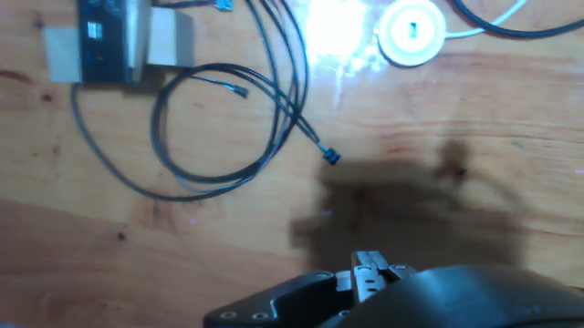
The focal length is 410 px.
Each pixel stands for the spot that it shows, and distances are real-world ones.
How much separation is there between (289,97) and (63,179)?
265 millimetres

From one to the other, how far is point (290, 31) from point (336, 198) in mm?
173

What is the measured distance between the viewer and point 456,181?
41.5cm

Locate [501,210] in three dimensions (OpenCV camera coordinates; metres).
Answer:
(0.204, 0.045, 0.416)

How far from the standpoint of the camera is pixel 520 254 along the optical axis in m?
0.421

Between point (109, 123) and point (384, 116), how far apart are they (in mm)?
285

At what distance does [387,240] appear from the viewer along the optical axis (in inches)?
17.00

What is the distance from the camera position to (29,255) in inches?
18.72

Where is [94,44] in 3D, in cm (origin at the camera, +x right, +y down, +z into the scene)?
(-16.4, -9.8, 33.5)

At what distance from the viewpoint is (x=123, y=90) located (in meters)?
0.427

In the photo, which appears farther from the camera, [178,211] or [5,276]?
[5,276]

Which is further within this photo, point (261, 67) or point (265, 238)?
point (265, 238)

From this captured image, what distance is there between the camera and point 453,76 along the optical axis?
39.7 centimetres

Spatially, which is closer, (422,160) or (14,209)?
(422,160)

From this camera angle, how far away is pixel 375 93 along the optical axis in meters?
0.406

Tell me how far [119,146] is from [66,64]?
100mm

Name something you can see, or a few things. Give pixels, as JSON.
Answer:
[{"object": "loose cable plug", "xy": [330, 157]}, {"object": "USB drive", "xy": [367, 271]}]

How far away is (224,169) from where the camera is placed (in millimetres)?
434
